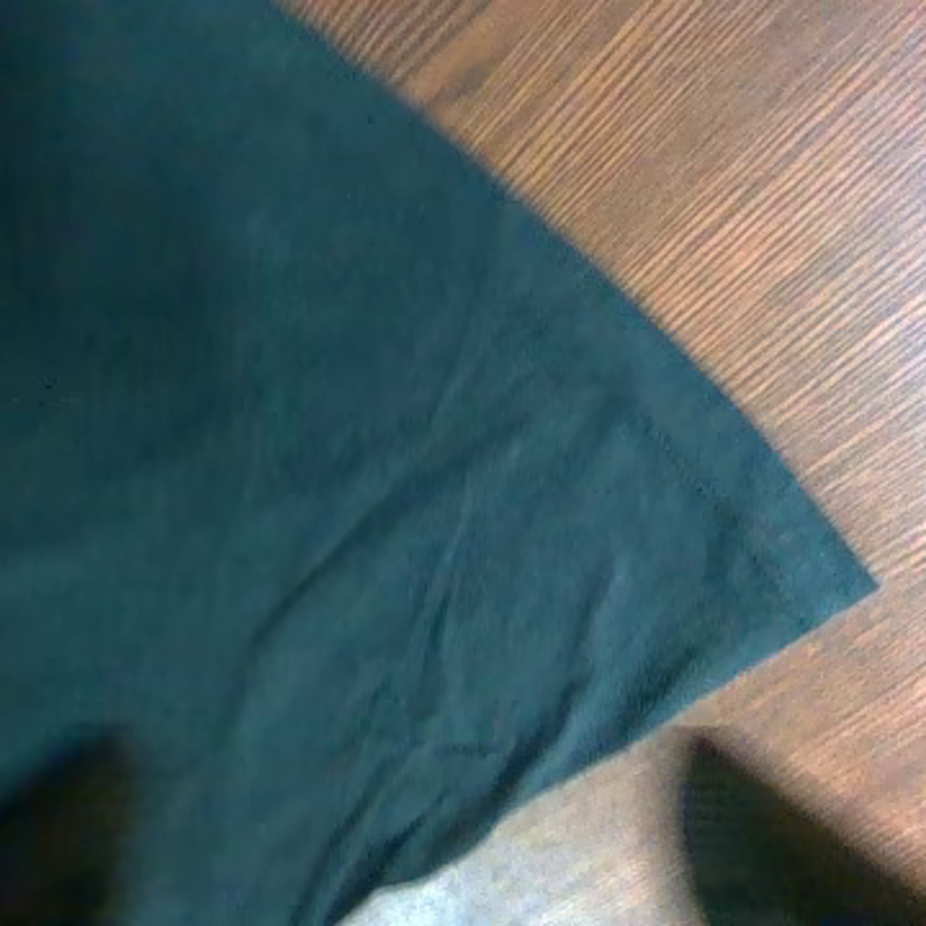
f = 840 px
Q: What is the forward (approach-axis) distance from the jaw tips to the black garment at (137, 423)? No need to be exact.
A: 21cm
Q: is it lined up with the black garment within 5cm or not
Write 1 for yes and 0 for no.
A: 0
